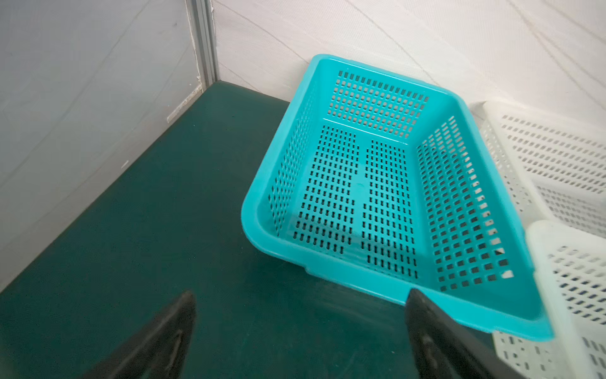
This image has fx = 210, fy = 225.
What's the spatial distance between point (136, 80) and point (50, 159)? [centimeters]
Best guess: 14.6 centimeters.

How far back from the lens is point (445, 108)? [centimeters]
36.8 centimeters or so.

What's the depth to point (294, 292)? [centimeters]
It's about 24.0 centimeters away.

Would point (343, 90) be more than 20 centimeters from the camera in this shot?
Yes.

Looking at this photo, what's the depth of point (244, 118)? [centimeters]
It's 40.6 centimeters away.

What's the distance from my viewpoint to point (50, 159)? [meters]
Looks like 0.240 meters.

